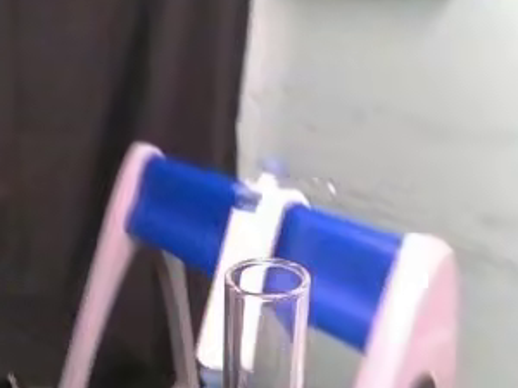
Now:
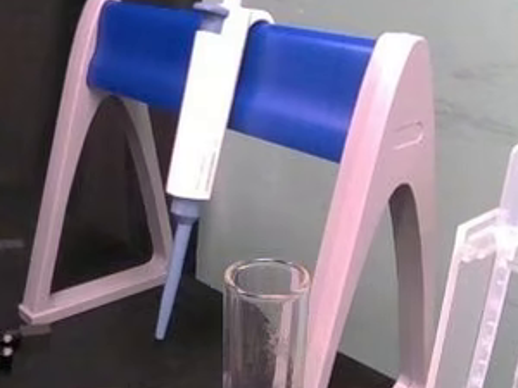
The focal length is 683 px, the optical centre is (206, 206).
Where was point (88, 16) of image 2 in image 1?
[131, 167]
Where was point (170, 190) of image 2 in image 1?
[200, 356]
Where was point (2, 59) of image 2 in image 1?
[44, 175]
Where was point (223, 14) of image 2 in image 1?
[257, 197]
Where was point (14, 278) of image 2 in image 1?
out of view
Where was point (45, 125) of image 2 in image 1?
[80, 237]
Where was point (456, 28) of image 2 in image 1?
[483, 176]
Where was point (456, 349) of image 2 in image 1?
out of view
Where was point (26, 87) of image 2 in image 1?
[65, 201]
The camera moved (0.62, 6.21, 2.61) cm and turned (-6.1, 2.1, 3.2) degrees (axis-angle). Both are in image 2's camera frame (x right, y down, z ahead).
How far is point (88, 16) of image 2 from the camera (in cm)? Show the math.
Same point in image 1: (131, 167)
Lens distortion: small
Corrected for the turn = (131, 167) rotated by (6.1, -2.1, -3.2) degrees = (100, 98)
Disparity in y = 98 − 16 = 82 px
Pixels from centre = 98 − 206 = -108 px
Depth = (focal length × move down − pixels from centre × move ahead) ÷ disparity = (683 × 6.21 − (-108) × 2.61) ÷ 82 = (4241.43 − (-281.88)) ÷ 82 = 4523.31 ÷ 82 = 55.2 cm
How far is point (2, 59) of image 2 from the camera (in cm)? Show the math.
Same point in image 1: (44, 175)
Lens distortion: small
Corrected for the turn = (44, 175) rotated by (6.1, -2.1, -3.2) degrees = (12, 111)
Disparity in y = 111 − 59 = 52 px
Pixels from centre = 111 − 206 = -95 px
Depth = (focal length × move down − pixels from centre × move ahead) ÷ disparity = (683 × 6.21 − (-95) × 2.61) ÷ 52 = (4241.43 − (-247.95)) ÷ 52 = 4489.38 ÷ 52 = 86.3 cm
